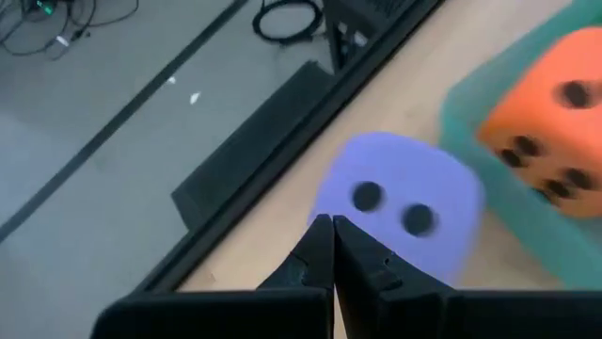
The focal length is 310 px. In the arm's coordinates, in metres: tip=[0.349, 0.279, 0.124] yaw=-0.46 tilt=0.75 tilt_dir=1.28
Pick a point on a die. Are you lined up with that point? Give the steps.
Die: at (540, 128)
Going straight down, the gripper lands at: (346, 263)
Offset right in the picture ~ 0.110 m
Offset up in the picture ~ 0.059 m
Picture right, in the arm's axes = (cos(yaw), sin(yaw)) = (cos(-0.46), sin(-0.46)) = (0.896, -0.444)
Picture up, in the arm's axes = (-sin(yaw), cos(yaw)) = (0.444, 0.896)
Move = offset right * picture right + offset up * picture up = 0.110 * (0.896, -0.444) + 0.059 * (0.444, 0.896) = (0.125, 0.004) m
Target = tip + move = (0.349, 0.279) + (0.125, 0.004) = (0.474, 0.283) m
Length of the move = sqrt(0.125**2 + 0.004**2) = 0.125 m
Lined up (within 0.02 m)? 0.125 >= 0.02, so no
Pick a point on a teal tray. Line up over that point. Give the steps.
Teal tray: at (562, 239)
Going straight down, the gripper lands at: (346, 263)
Offset right in the picture ~ 0.121 m
Offset up in the picture ~ 0.005 m
Picture right, in the arm's axes = (cos(yaw), sin(yaw)) = (cos(-0.46), sin(-0.46)) = (0.896, -0.444)
Picture up, in the arm's axes = (-sin(yaw), cos(yaw)) = (0.444, 0.896)
Move = offset right * picture right + offset up * picture up = 0.121 * (0.896, -0.444) + 0.005 * (0.444, 0.896) = (0.111, -0.049) m
Target = tip + move = (0.349, 0.279) + (0.111, -0.049) = (0.460, 0.230) m
Length of the move = sqrt(0.111**2 + (-0.049)**2) = 0.121 m
Lined up before the move (within 0.02 m)? 0.121 >= 0.02, so no
